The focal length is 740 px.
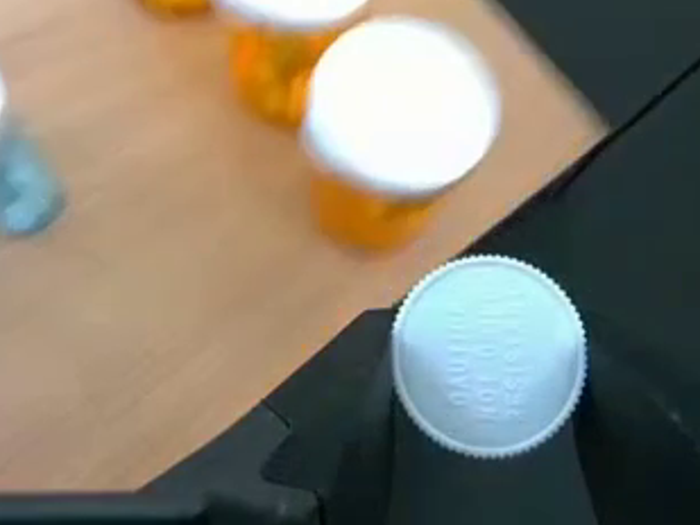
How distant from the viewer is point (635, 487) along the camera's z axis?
7.8 centimetres

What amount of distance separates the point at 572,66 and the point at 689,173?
67mm

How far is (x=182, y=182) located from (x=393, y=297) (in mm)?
73

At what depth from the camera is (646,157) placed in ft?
0.971

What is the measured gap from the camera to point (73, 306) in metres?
0.214

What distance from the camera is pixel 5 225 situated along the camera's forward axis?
209 millimetres

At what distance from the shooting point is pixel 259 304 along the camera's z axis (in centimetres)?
21.9

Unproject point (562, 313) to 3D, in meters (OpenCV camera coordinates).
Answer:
(0.027, 0.006, 0.092)

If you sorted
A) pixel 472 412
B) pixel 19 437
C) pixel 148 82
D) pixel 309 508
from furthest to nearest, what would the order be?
pixel 148 82 → pixel 19 437 → pixel 472 412 → pixel 309 508

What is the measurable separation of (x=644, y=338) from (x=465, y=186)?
102 millimetres

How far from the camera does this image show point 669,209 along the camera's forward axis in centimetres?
29.1

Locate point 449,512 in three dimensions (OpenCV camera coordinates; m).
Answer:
(0.035, 0.086, 0.255)

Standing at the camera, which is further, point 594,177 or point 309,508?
point 594,177

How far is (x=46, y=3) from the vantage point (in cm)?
23.7

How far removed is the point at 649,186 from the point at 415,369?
0.235 meters

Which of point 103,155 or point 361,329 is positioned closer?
point 361,329

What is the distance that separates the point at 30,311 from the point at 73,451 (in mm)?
41

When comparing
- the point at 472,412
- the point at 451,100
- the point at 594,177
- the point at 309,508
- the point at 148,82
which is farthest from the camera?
the point at 594,177

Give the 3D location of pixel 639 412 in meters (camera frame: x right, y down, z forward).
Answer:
(0.031, 0.016, 0.076)

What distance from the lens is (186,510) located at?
0.122ft

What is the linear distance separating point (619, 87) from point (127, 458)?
9.38 inches

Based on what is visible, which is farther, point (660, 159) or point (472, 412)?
point (660, 159)

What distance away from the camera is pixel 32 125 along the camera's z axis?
0.744 feet
